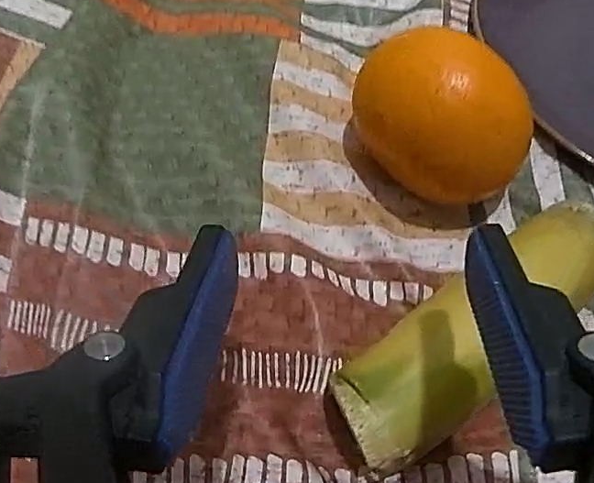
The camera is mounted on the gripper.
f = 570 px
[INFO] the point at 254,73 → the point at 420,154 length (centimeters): 8.5
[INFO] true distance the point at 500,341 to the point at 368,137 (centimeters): 11.0
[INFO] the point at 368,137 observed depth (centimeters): 19.0
